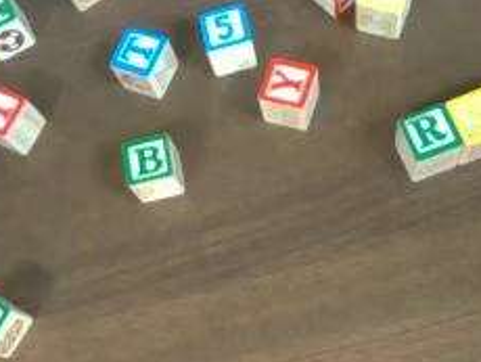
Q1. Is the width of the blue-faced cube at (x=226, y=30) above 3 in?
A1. nope

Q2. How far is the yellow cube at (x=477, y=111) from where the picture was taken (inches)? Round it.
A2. 16 in

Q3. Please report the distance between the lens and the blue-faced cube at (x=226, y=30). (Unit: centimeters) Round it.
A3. 43 cm

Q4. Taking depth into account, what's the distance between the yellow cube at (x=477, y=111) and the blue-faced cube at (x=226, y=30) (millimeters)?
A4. 166 mm

